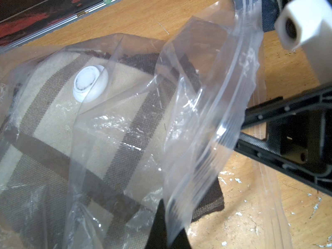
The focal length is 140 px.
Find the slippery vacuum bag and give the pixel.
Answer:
[198, 103]

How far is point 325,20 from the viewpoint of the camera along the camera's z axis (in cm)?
9.4

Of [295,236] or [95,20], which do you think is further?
[95,20]

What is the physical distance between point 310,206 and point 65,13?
68.8cm

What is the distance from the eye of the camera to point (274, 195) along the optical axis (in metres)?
0.233

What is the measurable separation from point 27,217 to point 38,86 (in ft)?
0.528

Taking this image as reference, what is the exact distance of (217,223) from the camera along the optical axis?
0.230m

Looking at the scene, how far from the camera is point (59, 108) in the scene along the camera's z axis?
0.601 feet

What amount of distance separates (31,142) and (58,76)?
0.093 metres

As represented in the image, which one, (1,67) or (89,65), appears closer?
(89,65)

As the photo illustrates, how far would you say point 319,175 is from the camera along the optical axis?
80mm

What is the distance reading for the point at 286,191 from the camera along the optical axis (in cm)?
23.2

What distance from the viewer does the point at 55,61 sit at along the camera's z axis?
0.216 m

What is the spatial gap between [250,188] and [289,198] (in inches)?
2.32

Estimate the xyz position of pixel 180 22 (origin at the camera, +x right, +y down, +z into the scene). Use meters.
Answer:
(0.033, -0.228, 0.332)

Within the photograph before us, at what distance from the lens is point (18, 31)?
386 millimetres

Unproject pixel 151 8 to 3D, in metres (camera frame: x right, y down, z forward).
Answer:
(-0.035, -0.275, 0.352)

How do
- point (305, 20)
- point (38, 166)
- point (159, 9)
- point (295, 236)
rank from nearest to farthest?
point (305, 20) → point (38, 166) → point (295, 236) → point (159, 9)
